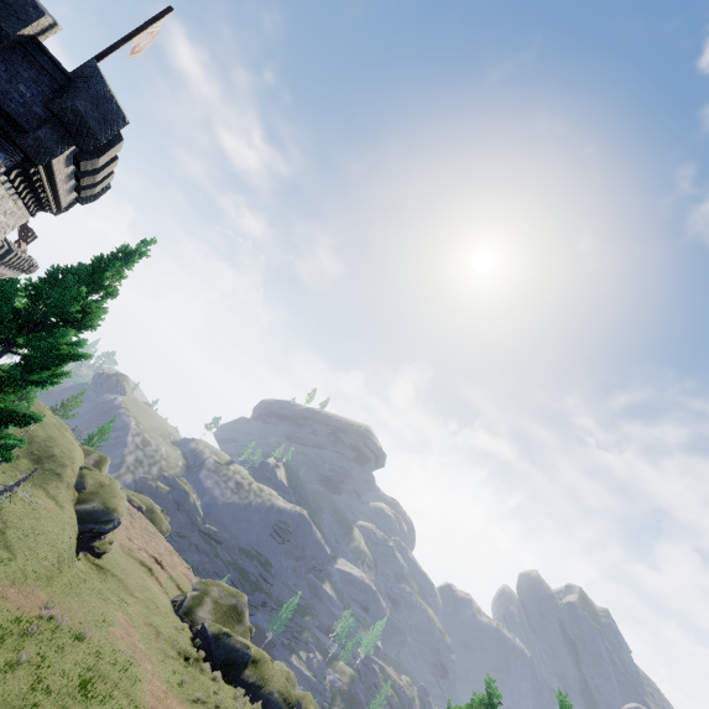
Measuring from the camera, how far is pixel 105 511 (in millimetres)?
39892

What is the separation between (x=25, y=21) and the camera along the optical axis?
37.5ft

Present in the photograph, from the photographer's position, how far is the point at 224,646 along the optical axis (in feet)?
112

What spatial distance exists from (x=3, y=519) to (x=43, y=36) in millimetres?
29707

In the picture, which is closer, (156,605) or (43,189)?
(43,189)

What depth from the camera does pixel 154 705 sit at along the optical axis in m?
22.9

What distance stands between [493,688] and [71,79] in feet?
116

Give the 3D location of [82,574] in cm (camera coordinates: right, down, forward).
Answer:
(-2329, 1896, 3373)

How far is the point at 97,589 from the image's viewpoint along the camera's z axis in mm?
31801

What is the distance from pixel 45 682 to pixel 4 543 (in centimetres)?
1068

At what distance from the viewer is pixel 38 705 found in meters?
16.5

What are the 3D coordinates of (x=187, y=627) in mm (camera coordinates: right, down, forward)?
(-16232, 26719, 37974)

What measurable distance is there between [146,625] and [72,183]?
33841 mm

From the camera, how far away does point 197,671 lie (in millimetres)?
30979

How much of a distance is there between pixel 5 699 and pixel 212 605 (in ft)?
94.9

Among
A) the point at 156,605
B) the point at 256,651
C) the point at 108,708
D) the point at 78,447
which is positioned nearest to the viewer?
the point at 108,708

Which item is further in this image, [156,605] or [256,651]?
[156,605]

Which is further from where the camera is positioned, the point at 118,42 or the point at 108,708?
the point at 108,708

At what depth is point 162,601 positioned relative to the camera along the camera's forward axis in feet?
131

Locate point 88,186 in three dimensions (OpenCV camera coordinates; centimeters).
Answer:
(-1237, -777, 1893)

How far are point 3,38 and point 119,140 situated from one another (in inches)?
160

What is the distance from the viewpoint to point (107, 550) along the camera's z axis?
40634 mm

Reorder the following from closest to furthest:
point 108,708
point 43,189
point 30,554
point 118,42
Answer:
point 118,42 < point 43,189 < point 108,708 < point 30,554
